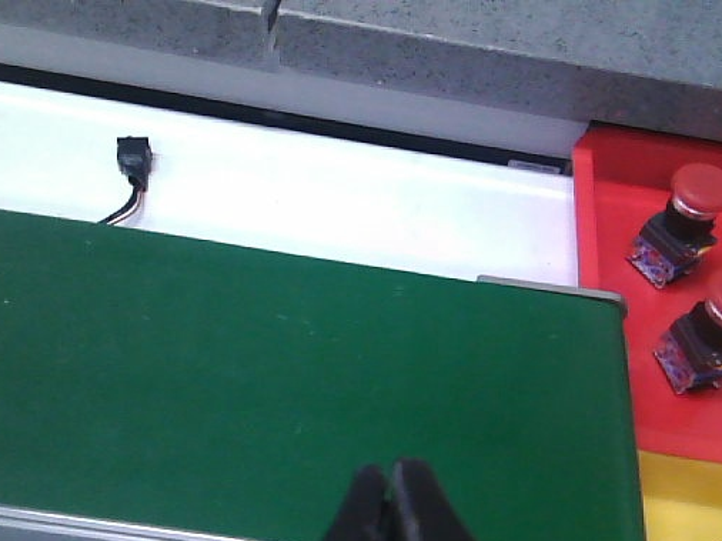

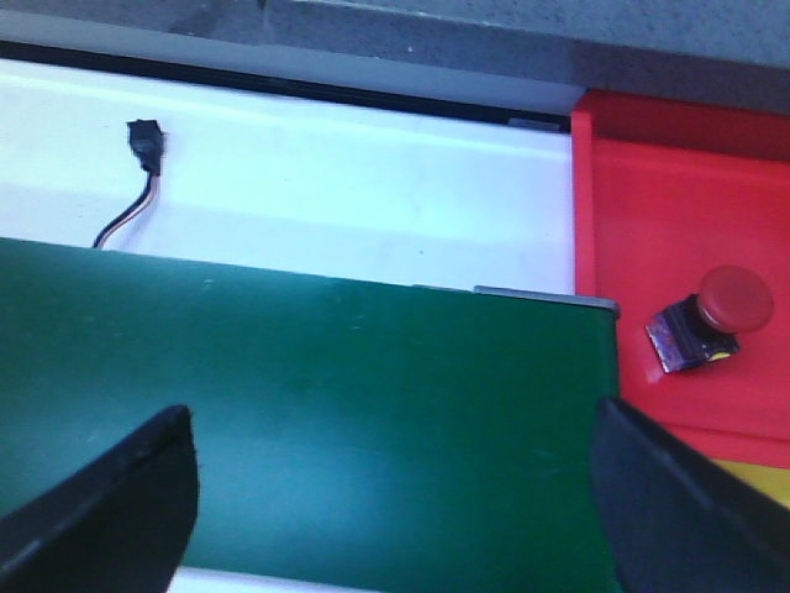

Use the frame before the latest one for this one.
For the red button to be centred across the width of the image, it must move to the left.
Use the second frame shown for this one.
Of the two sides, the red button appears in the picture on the right.
